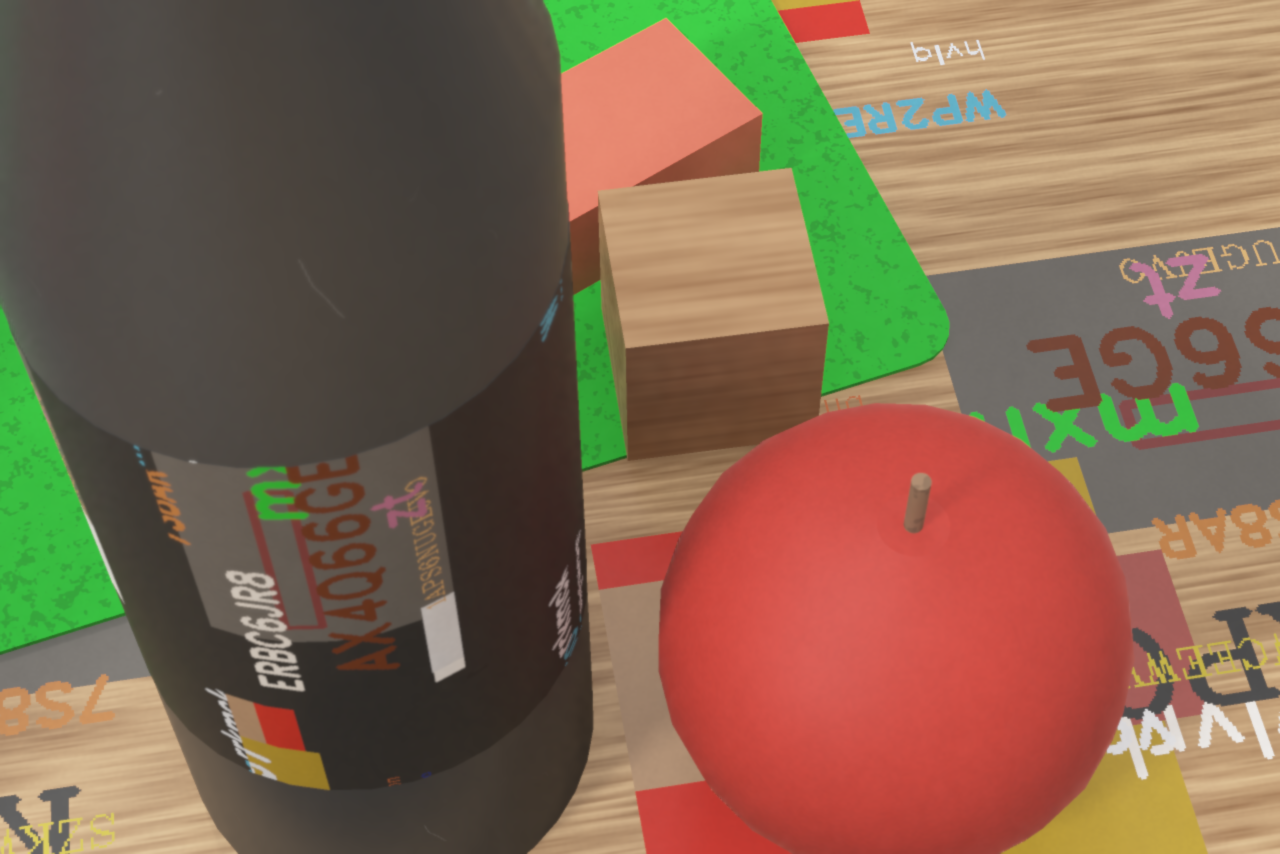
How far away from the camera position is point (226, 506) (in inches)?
8.83

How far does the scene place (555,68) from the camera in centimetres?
21.4

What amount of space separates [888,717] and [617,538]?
0.084m

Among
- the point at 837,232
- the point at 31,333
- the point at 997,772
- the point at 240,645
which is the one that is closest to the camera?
the point at 31,333

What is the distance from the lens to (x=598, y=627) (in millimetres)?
338

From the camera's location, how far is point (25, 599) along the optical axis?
34.0 cm

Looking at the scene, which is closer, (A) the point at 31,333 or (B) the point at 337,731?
(A) the point at 31,333

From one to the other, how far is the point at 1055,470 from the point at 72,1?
15.8cm

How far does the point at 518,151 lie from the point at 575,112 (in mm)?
165

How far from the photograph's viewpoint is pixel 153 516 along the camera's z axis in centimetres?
23.1

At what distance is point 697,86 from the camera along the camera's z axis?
0.372 metres

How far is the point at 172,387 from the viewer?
0.208 metres

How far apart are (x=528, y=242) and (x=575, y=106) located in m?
0.159

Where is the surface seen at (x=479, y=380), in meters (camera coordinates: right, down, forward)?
(-0.016, -0.005, 0.221)

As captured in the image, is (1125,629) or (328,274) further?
(1125,629)

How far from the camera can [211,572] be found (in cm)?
23.7

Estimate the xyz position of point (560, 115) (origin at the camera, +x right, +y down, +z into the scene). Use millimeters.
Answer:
(-8, -30, 216)

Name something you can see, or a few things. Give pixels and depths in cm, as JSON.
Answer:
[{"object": "cube", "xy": [710, 312], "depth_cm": 33.2}]
